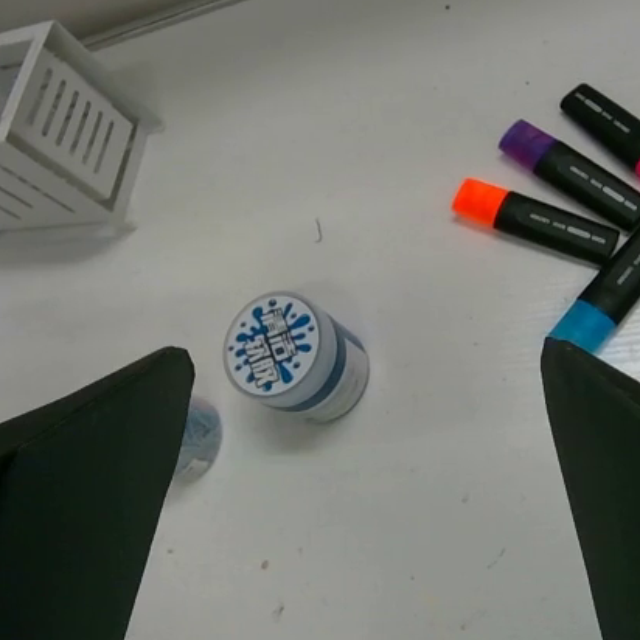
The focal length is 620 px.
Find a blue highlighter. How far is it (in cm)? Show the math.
Pixel: (612, 292)
Endpoints: (602, 269), (638, 298)
Span in the image = √((638 − 602)² + (298 − 269)²) = 46 px
Actual span ≈ 2.5 cm
Depth = focal length × actual span ÷ span in the image = 620 × 2.5 ÷ 46 = 33.7 cm
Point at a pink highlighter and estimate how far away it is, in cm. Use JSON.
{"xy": [623, 134], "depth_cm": 38.0}
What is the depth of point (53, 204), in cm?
48.2
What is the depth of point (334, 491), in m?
0.370
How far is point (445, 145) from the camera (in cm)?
43.9
